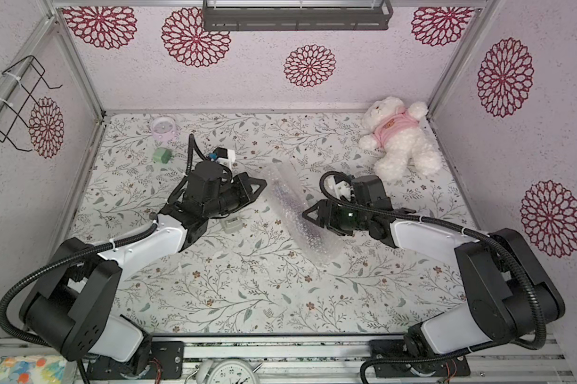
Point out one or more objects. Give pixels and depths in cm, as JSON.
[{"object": "pink tape roll", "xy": [165, 131], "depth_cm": 115.1}, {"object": "white teddy bear pink shirt", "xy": [394, 129], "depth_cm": 107.0}, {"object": "small green cube", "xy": [159, 155], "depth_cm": 109.4}]
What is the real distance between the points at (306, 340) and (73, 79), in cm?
100.2
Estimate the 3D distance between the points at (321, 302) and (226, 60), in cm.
75.0
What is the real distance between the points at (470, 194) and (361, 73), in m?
0.51
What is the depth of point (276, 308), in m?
0.83
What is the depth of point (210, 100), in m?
1.26
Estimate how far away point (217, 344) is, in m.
0.79
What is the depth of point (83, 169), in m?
1.14
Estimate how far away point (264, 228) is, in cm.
95.9
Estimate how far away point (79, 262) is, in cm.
48.7
